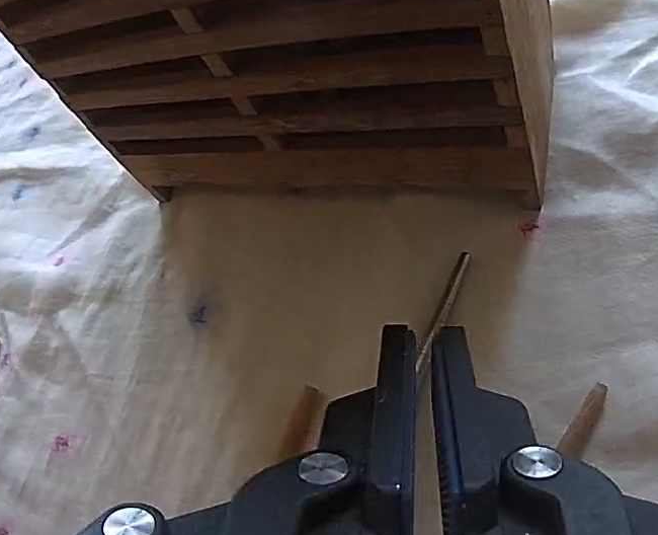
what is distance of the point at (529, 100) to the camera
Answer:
14.2 cm
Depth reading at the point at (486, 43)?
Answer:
11.9 cm
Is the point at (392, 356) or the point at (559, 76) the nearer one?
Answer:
the point at (392, 356)
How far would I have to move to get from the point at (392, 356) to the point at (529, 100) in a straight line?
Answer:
7.3 cm
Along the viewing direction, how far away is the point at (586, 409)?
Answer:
13.4 cm
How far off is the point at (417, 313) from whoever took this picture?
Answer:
16.4 cm
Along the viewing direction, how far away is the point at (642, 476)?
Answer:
12.1 cm
